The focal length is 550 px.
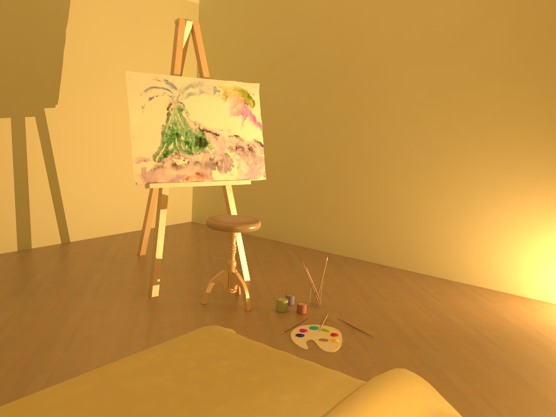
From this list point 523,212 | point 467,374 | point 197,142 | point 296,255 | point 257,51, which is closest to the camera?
point 467,374

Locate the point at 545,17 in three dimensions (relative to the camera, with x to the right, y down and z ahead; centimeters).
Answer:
(184, -132, 385)

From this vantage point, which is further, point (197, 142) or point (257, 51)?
point (257, 51)

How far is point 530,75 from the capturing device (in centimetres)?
395

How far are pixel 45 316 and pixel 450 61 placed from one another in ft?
11.0

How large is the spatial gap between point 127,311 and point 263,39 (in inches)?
120

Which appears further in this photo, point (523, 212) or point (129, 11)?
point (129, 11)

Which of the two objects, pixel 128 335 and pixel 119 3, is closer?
pixel 128 335

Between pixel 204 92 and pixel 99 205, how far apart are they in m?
1.86

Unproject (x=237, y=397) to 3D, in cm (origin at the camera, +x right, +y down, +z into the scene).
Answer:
(-12, 54, 159)

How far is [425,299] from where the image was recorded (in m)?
3.93

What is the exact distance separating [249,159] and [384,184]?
129 cm

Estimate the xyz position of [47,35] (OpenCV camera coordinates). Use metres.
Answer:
(-1.86, -1.40, 4.44)

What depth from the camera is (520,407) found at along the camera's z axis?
8.17 feet

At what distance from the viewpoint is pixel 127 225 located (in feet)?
17.7

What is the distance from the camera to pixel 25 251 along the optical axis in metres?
4.51

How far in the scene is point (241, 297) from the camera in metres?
3.71

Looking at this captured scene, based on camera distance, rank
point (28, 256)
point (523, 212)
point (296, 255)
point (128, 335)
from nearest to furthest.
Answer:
1. point (128, 335)
2. point (523, 212)
3. point (28, 256)
4. point (296, 255)

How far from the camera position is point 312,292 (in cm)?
360

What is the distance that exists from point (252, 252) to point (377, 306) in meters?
1.52

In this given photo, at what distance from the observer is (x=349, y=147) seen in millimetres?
4853

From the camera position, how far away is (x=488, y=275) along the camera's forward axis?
4.26 metres

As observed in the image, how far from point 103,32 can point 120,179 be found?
133 centimetres
